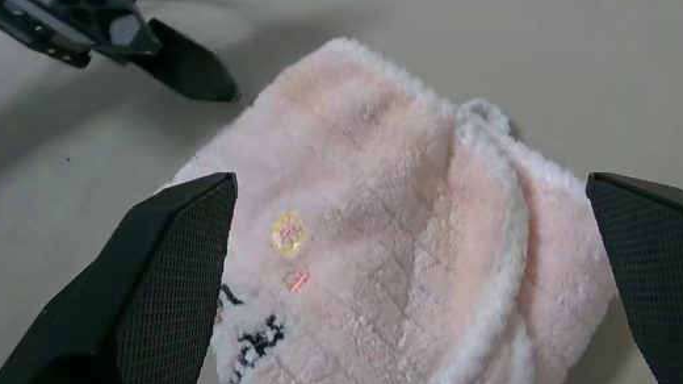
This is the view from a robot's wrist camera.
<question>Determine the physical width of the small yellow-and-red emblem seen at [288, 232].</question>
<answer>0.5 in</answer>
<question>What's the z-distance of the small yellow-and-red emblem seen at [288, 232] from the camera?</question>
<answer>7.6 in</answer>
